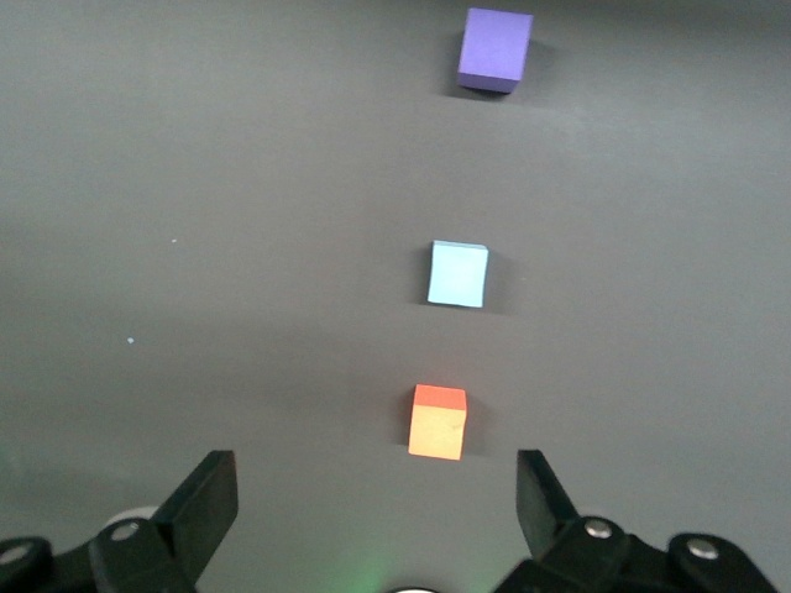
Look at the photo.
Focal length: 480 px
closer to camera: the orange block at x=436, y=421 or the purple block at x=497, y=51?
The purple block, I think.
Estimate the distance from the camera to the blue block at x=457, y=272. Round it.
It's 51 cm away.
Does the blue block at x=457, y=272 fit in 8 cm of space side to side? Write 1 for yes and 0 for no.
1
